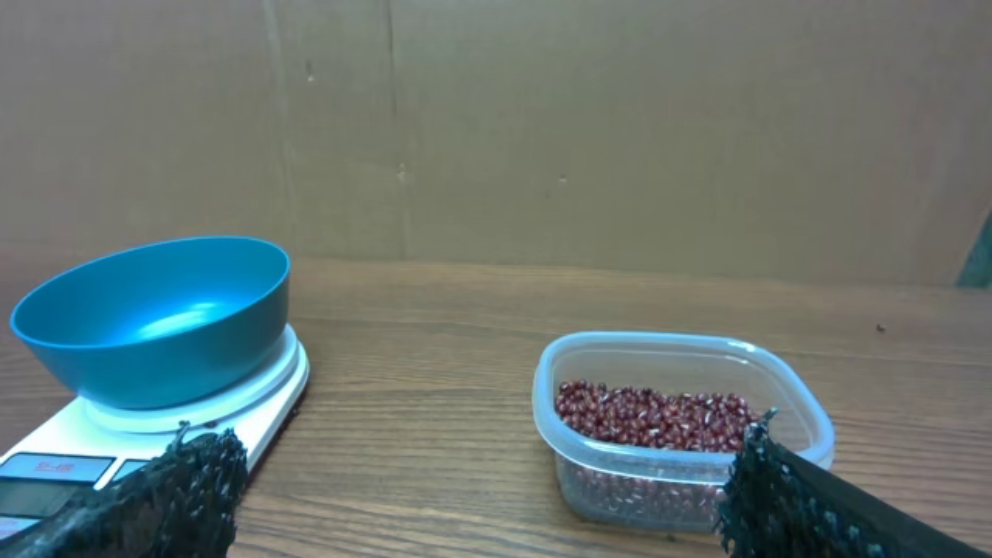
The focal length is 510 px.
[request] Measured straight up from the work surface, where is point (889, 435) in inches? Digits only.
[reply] 0.0
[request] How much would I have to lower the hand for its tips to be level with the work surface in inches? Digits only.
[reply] 7.3
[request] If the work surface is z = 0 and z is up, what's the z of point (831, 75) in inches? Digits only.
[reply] 8.9
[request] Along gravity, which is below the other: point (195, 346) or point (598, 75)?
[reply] point (195, 346)
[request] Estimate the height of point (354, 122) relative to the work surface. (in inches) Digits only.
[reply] 6.6
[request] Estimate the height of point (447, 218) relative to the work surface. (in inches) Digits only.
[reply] 2.2
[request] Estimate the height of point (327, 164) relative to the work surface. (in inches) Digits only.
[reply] 4.7
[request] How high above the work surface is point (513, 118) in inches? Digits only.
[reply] 6.9
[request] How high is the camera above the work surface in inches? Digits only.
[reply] 10.1
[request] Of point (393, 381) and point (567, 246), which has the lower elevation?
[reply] point (393, 381)
